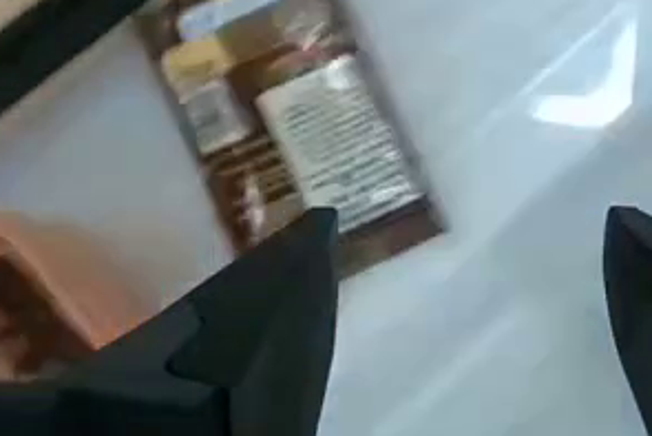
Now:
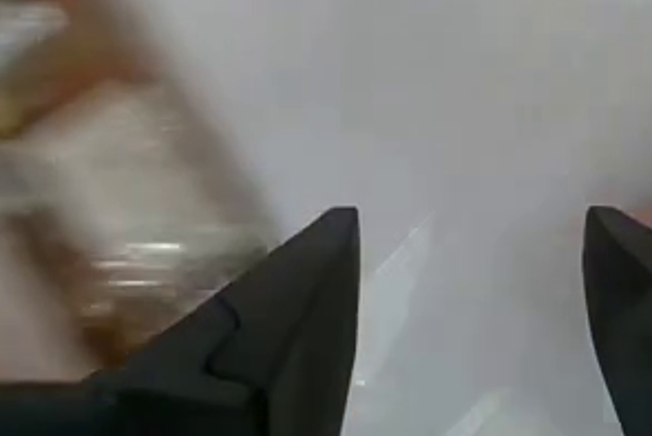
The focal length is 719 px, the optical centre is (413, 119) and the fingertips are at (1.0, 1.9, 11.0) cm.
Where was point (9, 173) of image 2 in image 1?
[215, 109]
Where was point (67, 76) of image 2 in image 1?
[279, 37]
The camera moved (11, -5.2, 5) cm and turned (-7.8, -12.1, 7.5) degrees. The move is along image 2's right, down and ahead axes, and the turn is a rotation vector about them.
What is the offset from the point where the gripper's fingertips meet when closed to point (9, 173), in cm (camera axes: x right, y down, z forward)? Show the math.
Match in image 1: (215, 109)
Lens distortion: small
Corrected for the turn = (215, 109) rotated by (7.8, 12.1, -7.5) degrees = (364, 28)
Shift in x = 364 − 9 = 355 px
Pixels from centre = 364 − 413 = -49 px
Depth = (focal length × move right − pixels from centre × move ahead) ÷ shift = (719 × 11 − (-49) × 5) ÷ 355 = (7909 − (-245)) ÷ 355 = 8154 ÷ 355 = 23.0 cm
Right of the camera ≈ -13.1 cm
Down from the camera ≈ 1.8 cm
Offset = (right, down, depth) − fingertips = (-13.1, 1.8, 23.0) − (1.0, 1.9, 11.0) = (-14.1, -0.1, 12.0) cm
Is that point where the fingertips would close? no
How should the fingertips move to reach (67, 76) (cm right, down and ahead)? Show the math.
Match in image 1: (279, 37)
Lens distortion: small
Corrected for the turn = (279, 37) rotated by (7.8, 12.1, -7.5) degrees = (415, -53)
Shift in x = 415 − 67 = 348 px
Pixels from centre = 415 − 413 = 2 px
Depth = (focal length × move right − pixels from centre × move ahead) ÷ shift = (719 × 11 − 2 × 5) ÷ 348 = (7909 − 10) ÷ 348 = 7899 ÷ 348 = 22.7 cm
Right of the camera = (x − centre x) × depth ÷ focal length = (67 − 413) × 22.7 ÷ 719 = -10.9 cm
Down from the camera = (y − centre y) × depth ÷ focal length = (76 − 119) × 22.7 ÷ 719 = -1.4 cm
Offset = (right, down, depth) − fingertips = (-10.9, -1.4, 22.7) − (1.0, 1.9, 11.0) = (-11.9, -3.3, 11.7) cm
Is that point where the fingertips would close? no
